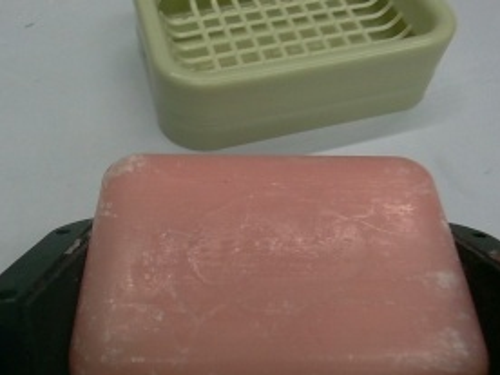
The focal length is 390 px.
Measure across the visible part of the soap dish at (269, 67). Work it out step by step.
Real span: about 11.3 cm
Opposite edges: (149, 75), (432, 75)
Span in pixels = 432 - 149 = 283 px
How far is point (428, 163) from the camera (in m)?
0.159
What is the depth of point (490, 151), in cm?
16.3
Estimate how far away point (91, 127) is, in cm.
16.5
